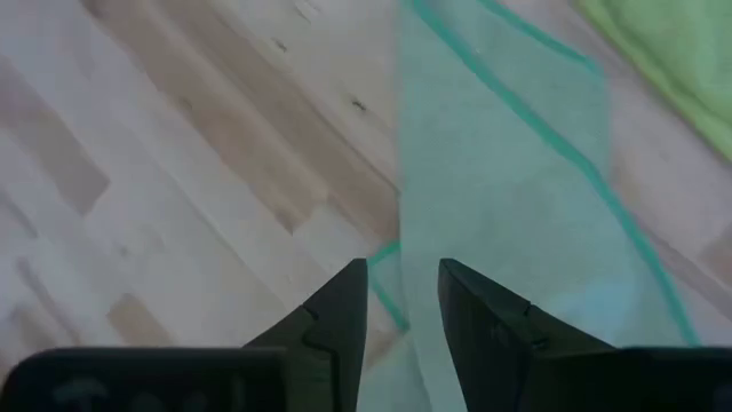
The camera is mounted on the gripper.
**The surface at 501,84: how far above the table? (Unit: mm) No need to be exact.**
0 millimeters

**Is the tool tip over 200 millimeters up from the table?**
no

